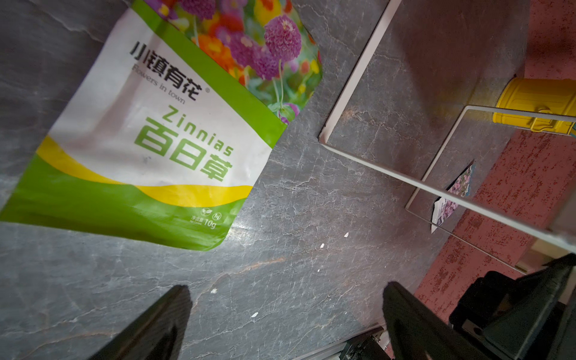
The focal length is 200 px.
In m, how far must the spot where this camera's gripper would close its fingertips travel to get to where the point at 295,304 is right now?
0.230

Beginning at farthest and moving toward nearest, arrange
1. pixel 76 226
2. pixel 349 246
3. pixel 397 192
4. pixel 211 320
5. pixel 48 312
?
pixel 397 192
pixel 349 246
pixel 211 320
pixel 48 312
pixel 76 226

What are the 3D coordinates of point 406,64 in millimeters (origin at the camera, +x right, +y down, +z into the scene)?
(137, -121, 231)

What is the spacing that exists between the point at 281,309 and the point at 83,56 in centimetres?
30.0

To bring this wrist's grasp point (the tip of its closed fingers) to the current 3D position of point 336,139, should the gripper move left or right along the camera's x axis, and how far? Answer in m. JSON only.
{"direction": "right", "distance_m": 0.053}

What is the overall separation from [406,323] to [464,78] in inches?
15.57

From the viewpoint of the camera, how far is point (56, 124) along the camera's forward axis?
0.095m

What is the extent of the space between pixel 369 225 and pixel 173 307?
0.305m

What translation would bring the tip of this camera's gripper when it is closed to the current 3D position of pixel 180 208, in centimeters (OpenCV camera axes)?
(-7.5, -3.0, 4.9)

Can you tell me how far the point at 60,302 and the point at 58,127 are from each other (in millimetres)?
109

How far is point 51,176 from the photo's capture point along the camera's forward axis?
10.1 centimetres

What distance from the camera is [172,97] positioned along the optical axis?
0.372 ft

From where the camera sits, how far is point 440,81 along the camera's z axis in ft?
0.933

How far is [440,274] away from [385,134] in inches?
28.16

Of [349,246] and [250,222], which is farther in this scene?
[349,246]

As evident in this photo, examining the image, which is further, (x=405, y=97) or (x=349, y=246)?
(x=349, y=246)

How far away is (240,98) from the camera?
0.133 metres

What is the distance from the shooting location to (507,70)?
409 millimetres

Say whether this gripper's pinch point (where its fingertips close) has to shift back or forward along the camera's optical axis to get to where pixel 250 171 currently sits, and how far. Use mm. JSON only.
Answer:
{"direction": "forward", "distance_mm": 69}

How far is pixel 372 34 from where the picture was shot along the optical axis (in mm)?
189

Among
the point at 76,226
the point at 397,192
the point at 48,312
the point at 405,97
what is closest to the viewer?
the point at 76,226

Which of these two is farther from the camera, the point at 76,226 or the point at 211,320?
the point at 211,320

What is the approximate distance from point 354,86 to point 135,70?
0.177 meters

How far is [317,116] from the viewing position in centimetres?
18.9

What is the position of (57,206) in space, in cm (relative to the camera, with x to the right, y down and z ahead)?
(-11.7, 1.3, 10.4)

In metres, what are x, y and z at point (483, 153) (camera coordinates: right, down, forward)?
(0.520, -0.062, 0.532)

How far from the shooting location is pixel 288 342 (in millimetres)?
323
